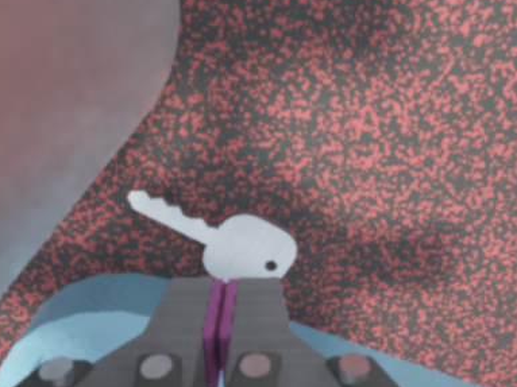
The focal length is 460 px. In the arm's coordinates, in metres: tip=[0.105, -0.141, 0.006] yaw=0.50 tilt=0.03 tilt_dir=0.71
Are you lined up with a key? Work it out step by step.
Key: at (228, 239)
Spot straight below the gripper: (237, 218)
Error right in the picture ≈ -0.003 m
Error up in the picture ≈ -0.008 m
Picture right, in the arm's axes = (cos(yaw), sin(yaw)) = (cos(0.50), sin(0.50)) = (0.878, 0.479)
Picture up, in the arm's axes = (-sin(yaw), cos(yaw)) = (-0.479, 0.878)
Move = error right · picture right + error up · picture up = -0.003 · (0.878, 0.479) + (-0.008) · (-0.479, 0.878) = (0.001, -0.008) m
New position = tip + move = (0.105, -0.141) + (0.001, -0.008) = (0.106, -0.149) m
Length of the move = √(0.001² + (-0.008)²) = 0.008 m
Lined up (within 0.02 m)? 0.008 < 0.02, so yes
